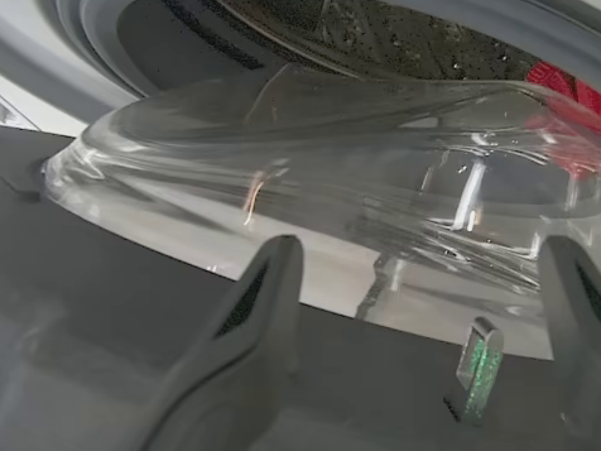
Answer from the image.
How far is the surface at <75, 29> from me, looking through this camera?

0.33 metres.

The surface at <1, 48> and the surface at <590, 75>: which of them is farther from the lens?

The surface at <1, 48>.

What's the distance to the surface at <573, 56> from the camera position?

0.19 metres.

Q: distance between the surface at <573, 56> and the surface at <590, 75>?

0.01 metres.

